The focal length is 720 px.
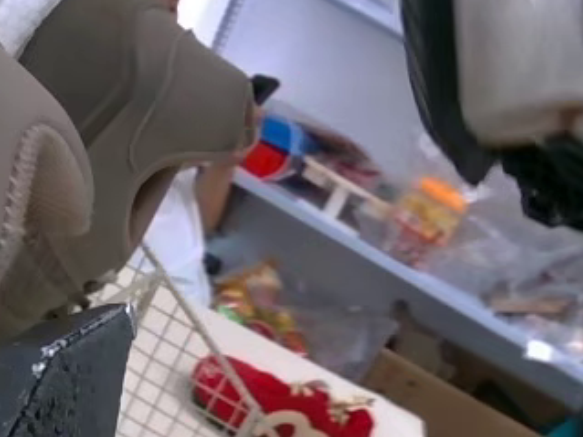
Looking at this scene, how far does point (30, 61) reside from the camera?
22.7cm

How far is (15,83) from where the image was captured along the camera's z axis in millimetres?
122

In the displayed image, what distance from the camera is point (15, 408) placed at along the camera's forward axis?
66 millimetres

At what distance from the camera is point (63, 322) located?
0.092m

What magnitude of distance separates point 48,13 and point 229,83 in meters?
0.059

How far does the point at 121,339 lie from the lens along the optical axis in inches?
3.98

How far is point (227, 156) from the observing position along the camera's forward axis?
10.00 inches

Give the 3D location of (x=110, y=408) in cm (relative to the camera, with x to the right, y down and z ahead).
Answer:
(-2.4, 2.5, 9.3)

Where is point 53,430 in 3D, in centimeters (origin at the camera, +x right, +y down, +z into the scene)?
(-2.4, 2.1, 7.2)

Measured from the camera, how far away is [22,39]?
0.225m

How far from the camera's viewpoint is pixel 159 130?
238mm

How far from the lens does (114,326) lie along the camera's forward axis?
9.8 cm

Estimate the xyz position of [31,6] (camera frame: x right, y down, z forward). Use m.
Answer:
(-0.078, -0.064, 0.225)
